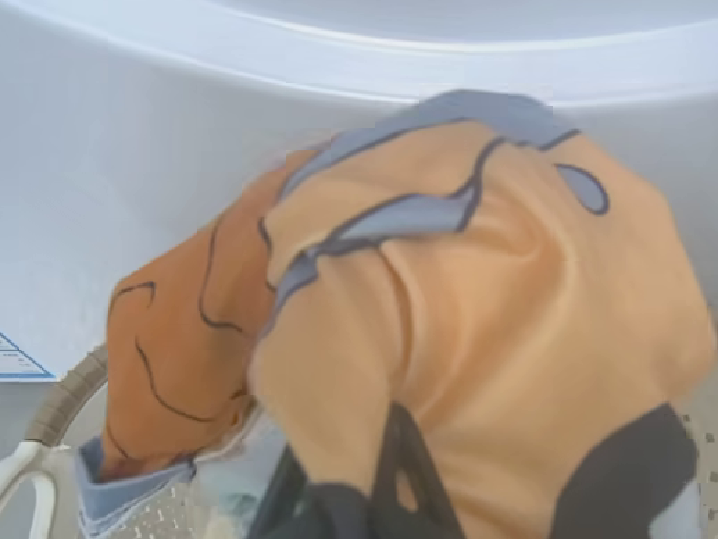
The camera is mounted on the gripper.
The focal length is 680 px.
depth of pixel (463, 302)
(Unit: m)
0.096 m
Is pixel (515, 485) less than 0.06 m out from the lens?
no
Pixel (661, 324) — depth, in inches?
4.3 in
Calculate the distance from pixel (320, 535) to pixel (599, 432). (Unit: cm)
4.8 cm
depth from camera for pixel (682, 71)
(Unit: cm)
18.4 cm
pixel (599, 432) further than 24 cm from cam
no
